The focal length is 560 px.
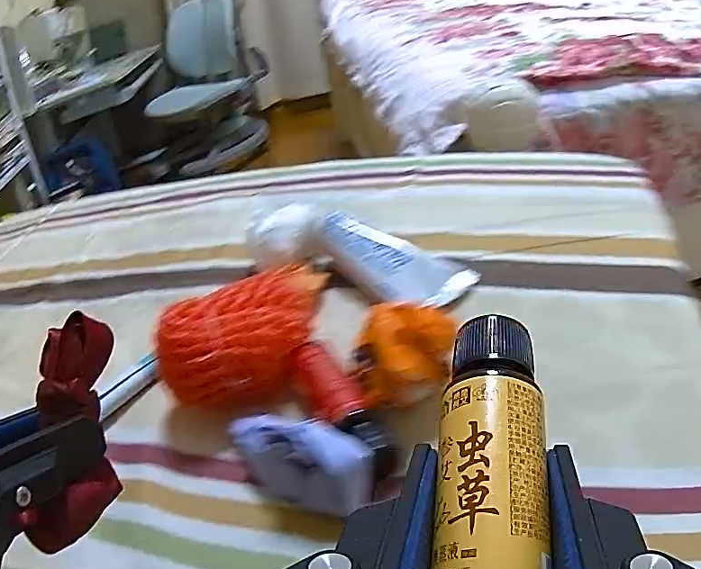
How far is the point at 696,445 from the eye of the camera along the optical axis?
18.4 centimetres

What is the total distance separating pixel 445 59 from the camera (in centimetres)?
76.8

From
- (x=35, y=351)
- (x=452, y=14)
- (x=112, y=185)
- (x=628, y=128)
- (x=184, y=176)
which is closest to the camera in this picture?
(x=35, y=351)

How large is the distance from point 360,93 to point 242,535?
3.365ft

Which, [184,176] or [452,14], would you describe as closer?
[452,14]

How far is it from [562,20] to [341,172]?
2.480 ft

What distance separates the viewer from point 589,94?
2.143 ft

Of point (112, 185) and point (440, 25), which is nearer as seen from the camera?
point (440, 25)

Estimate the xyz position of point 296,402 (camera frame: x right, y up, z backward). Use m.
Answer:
(-0.026, -0.053, -0.249)

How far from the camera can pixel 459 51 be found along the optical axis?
31.03 inches

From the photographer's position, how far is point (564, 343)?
0.812 feet

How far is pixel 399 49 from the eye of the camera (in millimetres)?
957

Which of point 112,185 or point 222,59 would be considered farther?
point 222,59

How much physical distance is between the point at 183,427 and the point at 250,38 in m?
2.828

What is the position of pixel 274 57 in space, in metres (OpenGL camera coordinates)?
(-0.455, 1.195, -2.780)

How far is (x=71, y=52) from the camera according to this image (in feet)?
7.553

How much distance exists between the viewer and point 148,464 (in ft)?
0.781

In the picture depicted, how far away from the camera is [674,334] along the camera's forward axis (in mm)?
237

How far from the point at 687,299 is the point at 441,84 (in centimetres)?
53.5

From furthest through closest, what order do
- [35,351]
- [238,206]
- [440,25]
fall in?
[440,25] > [238,206] > [35,351]

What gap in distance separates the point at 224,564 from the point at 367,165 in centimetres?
35.8

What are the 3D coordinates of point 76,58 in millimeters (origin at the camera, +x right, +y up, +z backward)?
(-1421, 1099, -2357)

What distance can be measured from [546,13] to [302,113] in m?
2.006
